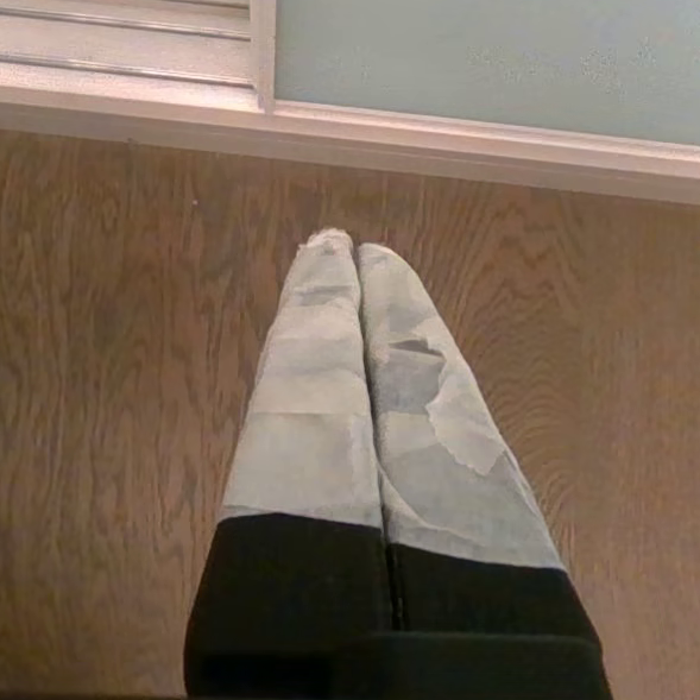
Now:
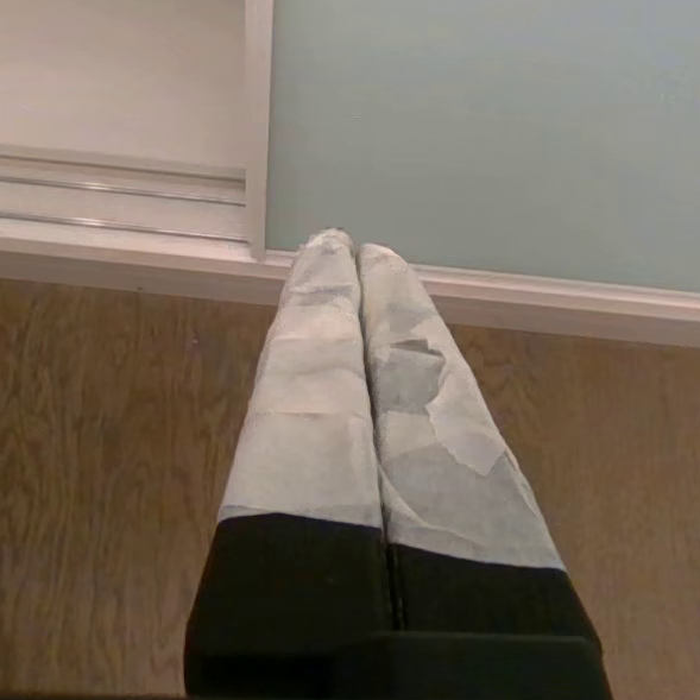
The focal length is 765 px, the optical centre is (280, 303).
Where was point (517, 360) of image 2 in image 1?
[562, 226]
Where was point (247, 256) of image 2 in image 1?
[254, 105]
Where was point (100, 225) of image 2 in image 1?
[77, 66]
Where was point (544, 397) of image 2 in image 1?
[590, 269]
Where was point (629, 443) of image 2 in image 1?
[680, 322]
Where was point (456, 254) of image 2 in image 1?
[505, 109]
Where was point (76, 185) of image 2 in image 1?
[47, 14]
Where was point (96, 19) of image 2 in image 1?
out of view
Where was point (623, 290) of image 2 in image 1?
out of view
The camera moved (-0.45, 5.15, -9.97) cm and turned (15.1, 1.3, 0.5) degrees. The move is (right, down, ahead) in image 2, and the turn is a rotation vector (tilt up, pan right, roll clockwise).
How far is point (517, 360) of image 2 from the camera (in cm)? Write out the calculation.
In image 1: (562, 226)
Lens distortion: small
With the camera's turn undone = (562, 226) rotated by (-15.1, -1.3, -0.5) degrees = (545, 426)
Parallax in y = 426 - 360 = 66 px
Pixels from centre = 426 - 303 = 123 px
Depth = (focal length · move down - pixels from centre · move ahead) / parallax = (765 · 5.15 - 123 · (-9.97)) / 66 = (3939.75 - (-1226.31)) / 66 = 5166.06 / 66 = 78.3 cm
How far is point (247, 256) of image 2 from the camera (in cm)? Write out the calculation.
In image 1: (254, 105)
Lens distortion: small
With the camera's turn undone = (254, 105) rotated by (-15.1, -1.3, -0.5) degrees = (237, 311)
Parallax in y = 311 - 256 = 55 px
Pixels from centre = 311 - 303 = 8 px
Depth = (focal length · move down - pixels from centre · move ahead) / parallax = (765 · 5.15 - 8 · (-9.97)) / 55 = (3939.75 - (-79.76)) / 55 = 4019.51 / 55 = 73.1 cm
